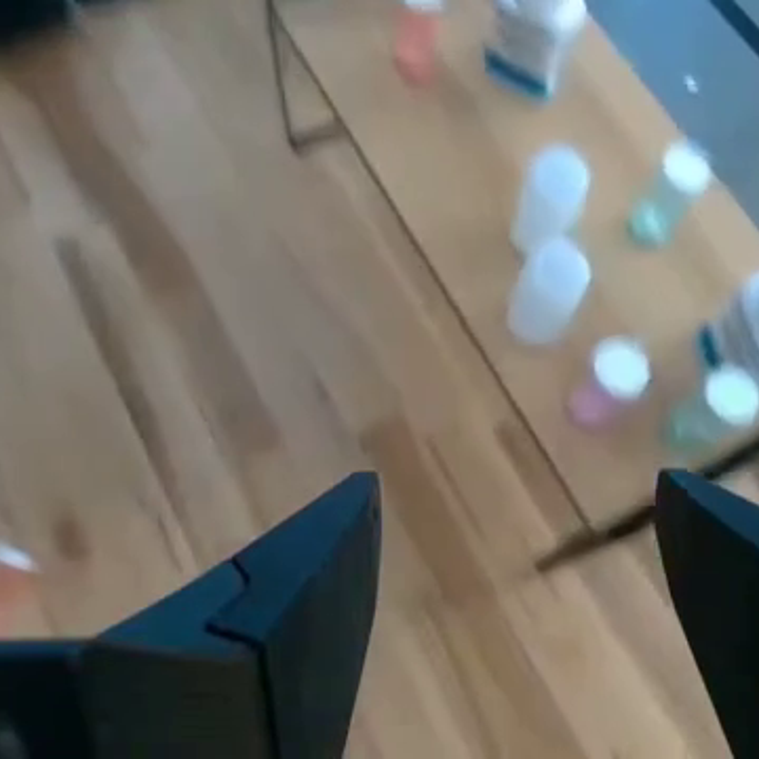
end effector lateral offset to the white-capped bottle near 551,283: 2.9 cm right
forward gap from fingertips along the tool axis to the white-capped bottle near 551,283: 22.5 cm
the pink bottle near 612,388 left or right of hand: right
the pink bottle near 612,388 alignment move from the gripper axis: 5.5 cm right, 5.6 cm down
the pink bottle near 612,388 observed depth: 30.9 cm
